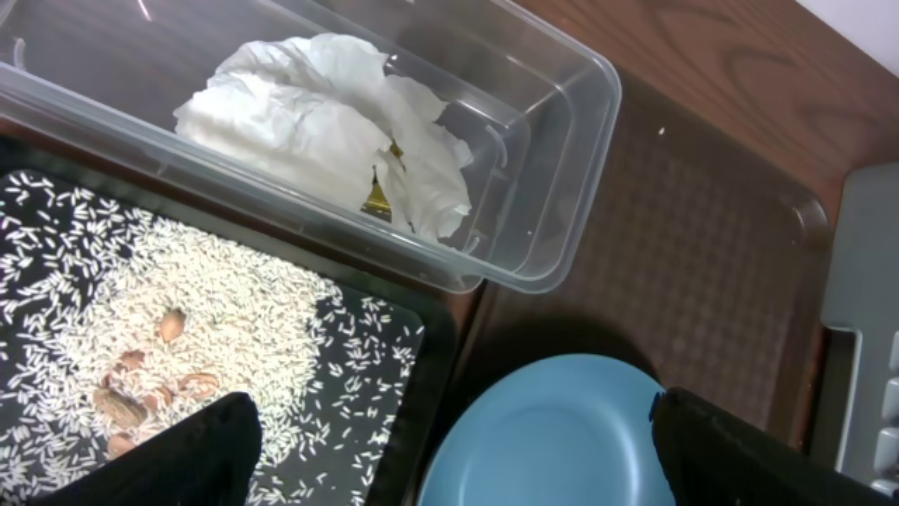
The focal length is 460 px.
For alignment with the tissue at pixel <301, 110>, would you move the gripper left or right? From what I can see, left.
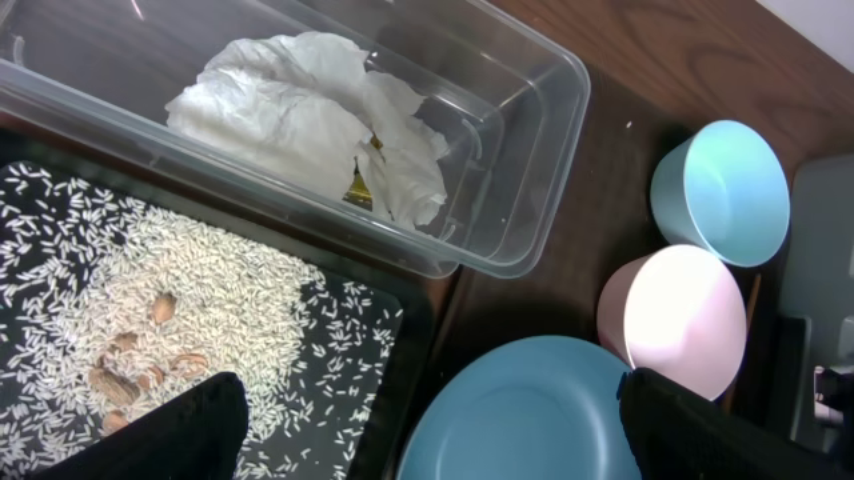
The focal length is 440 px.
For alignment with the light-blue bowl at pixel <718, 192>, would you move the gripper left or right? From what I can see, right.
